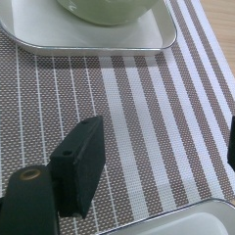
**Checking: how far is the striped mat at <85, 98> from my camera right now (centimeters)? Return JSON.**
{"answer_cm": 17.3}

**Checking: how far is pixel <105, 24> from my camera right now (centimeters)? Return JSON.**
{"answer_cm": 19.0}

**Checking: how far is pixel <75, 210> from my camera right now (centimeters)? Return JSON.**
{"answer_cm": 7.1}

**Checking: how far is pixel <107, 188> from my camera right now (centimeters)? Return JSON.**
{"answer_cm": 15.0}

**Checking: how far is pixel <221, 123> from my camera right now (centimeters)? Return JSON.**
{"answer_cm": 19.5}

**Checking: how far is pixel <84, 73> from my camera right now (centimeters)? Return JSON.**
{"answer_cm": 18.3}

